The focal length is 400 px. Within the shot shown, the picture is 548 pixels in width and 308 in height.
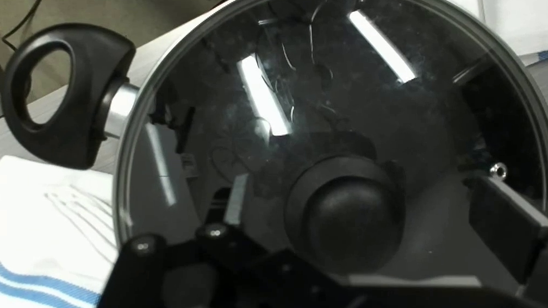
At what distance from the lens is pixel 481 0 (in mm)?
296

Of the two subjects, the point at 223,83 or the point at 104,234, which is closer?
the point at 223,83

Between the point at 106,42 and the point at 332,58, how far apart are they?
0.125m

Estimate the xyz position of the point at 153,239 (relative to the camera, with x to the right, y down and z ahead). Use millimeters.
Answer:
(-32, 23, 109)

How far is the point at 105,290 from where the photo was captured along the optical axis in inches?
3.69

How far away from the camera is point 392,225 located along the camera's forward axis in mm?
171

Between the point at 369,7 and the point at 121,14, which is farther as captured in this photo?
the point at 121,14

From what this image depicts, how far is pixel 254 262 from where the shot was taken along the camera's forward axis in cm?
9.6

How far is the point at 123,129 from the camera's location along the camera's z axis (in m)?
0.222

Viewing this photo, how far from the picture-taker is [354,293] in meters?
0.087

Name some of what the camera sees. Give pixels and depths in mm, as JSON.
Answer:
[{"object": "lid", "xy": [383, 112], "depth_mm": 209}, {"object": "pot handle", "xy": [87, 106], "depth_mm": 225}, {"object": "knob", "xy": [353, 214], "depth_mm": 170}]

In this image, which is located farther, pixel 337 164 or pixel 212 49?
pixel 212 49

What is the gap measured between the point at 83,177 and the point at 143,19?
3.256 feet

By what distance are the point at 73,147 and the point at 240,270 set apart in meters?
0.172

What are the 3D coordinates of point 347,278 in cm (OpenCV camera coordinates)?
(3.2, 5.5, 17.5)

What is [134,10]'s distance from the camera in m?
1.189

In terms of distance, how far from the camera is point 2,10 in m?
1.178

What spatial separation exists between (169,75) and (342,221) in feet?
0.394
